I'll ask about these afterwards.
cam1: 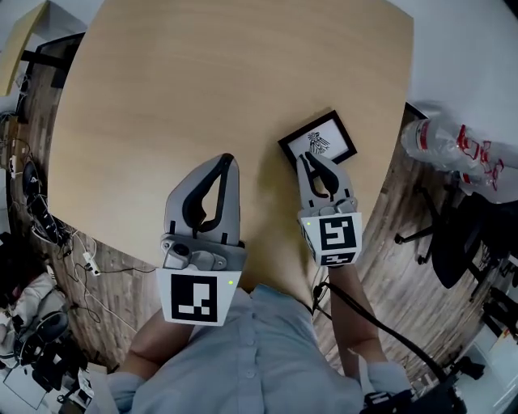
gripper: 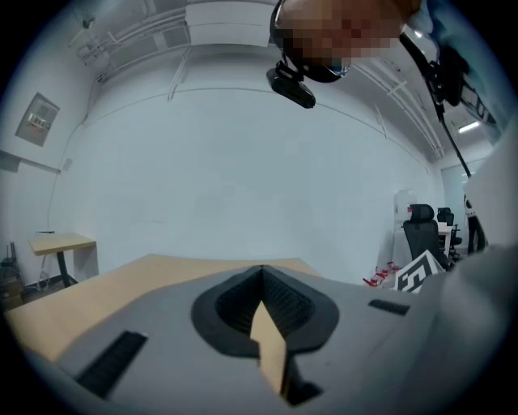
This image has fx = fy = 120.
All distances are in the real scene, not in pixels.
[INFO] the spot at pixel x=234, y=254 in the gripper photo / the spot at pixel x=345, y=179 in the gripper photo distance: 92.4 cm
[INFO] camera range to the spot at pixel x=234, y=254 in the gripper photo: 65.4 cm
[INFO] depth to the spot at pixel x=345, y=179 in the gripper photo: 78.7 cm
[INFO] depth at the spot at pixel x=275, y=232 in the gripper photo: 69.1 cm
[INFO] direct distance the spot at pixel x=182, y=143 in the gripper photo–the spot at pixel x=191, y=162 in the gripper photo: 15.6 cm
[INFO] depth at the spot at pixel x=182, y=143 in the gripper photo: 62.2 cm
